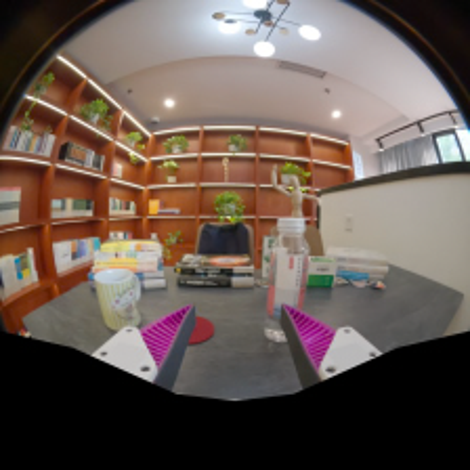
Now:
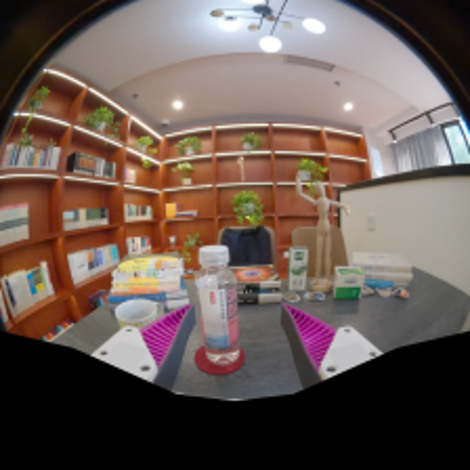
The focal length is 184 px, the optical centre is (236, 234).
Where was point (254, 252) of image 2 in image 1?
[233, 248]
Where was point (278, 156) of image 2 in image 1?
[262, 159]
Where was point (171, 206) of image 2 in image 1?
[154, 203]
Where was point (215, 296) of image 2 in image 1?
moved
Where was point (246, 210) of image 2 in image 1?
[227, 210]
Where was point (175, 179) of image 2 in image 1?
[160, 176]
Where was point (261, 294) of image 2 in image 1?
[234, 278]
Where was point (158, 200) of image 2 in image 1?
[142, 196]
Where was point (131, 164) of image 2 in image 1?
[118, 159]
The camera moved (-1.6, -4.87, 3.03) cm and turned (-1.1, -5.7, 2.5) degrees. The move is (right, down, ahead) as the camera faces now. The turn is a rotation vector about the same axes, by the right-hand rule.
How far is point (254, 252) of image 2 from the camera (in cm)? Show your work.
Match in image 1: (233, 248)
Lens distortion: small
Without the rotation = (233, 248) rotated by (1.1, 5.7, -2.5) degrees = (252, 244)
Disparity in y = 244 - 252 = -8 px, too small to triangulate
Estimated depth ≈ 106.9 cm
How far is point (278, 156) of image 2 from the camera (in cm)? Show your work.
Match in image 1: (262, 159)
Lens distortion: too large to triangulate
Estimated depth ≈ 242.1 cm
